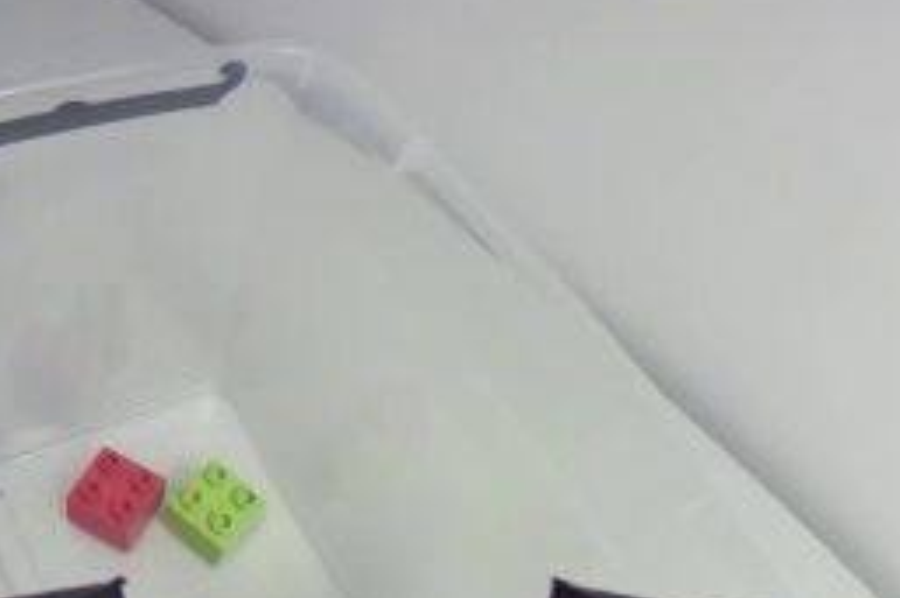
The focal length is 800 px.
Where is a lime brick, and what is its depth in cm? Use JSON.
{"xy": [218, 508], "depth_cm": 32.7}
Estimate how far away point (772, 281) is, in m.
0.400
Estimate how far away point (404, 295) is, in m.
0.254
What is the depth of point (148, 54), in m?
0.567
